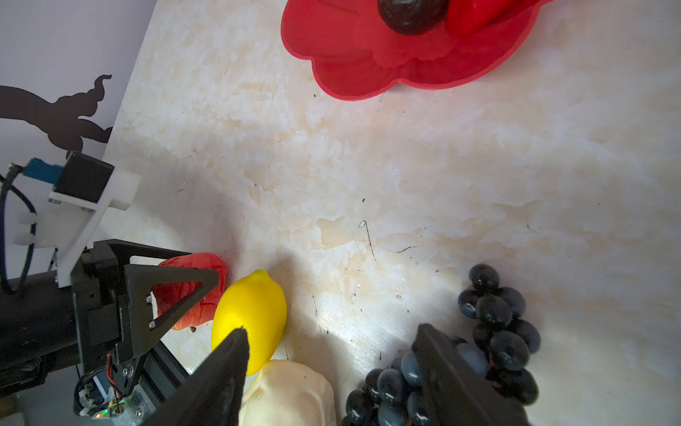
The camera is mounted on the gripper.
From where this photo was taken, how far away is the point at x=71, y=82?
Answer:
~18.6 inches
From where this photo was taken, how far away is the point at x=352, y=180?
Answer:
~9.3 inches
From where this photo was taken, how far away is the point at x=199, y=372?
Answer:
~2.8 inches
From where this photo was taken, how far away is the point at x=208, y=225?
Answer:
~12.5 inches
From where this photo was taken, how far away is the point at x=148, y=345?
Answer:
~7.7 inches
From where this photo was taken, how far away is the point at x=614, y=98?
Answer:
~6.3 inches
